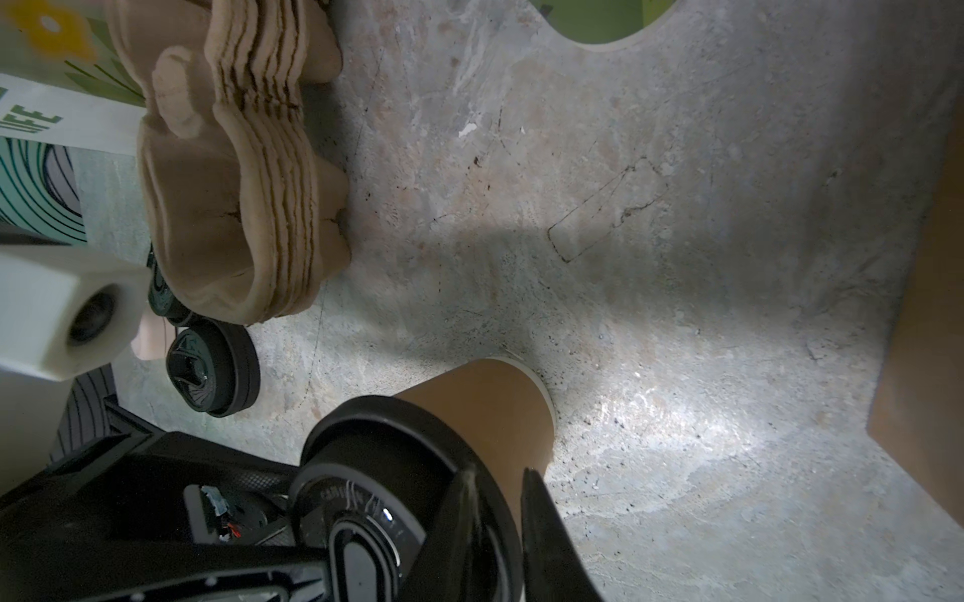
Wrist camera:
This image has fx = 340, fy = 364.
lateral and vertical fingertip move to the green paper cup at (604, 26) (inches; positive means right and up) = +2, +5
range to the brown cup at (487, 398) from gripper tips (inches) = 2
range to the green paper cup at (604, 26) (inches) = 5
